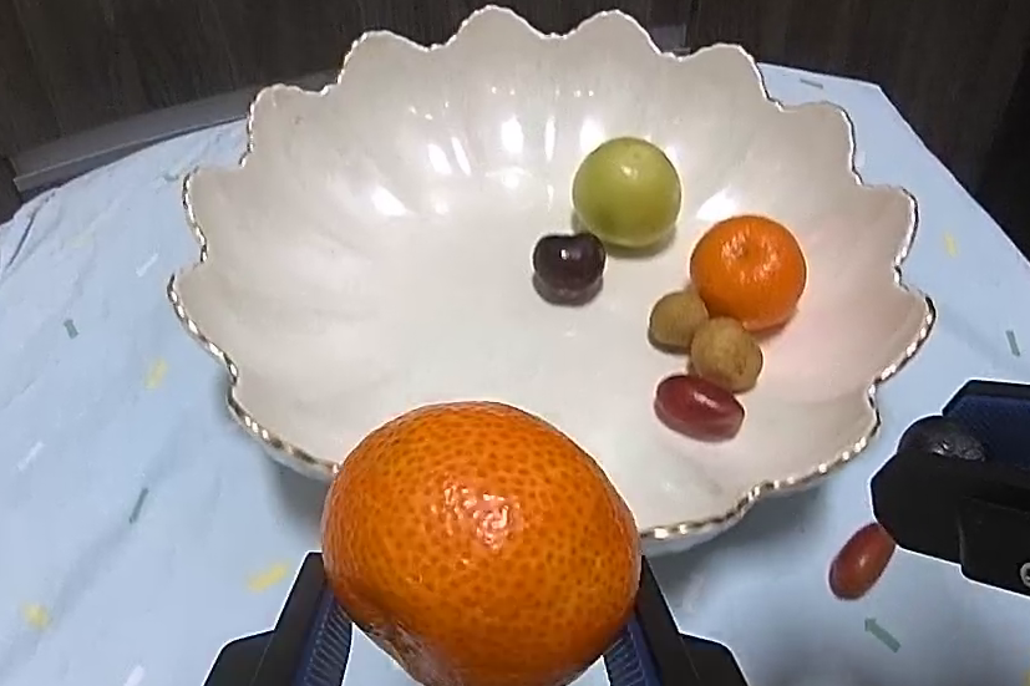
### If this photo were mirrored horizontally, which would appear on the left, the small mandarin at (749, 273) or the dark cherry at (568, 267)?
the small mandarin

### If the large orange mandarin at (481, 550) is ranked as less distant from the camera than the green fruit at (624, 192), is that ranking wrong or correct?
correct

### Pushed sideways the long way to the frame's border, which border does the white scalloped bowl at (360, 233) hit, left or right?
right

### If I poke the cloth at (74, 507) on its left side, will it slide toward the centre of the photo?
yes

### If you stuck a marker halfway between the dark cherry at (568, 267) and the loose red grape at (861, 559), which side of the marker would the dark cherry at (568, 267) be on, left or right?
left

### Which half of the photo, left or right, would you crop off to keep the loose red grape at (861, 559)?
left

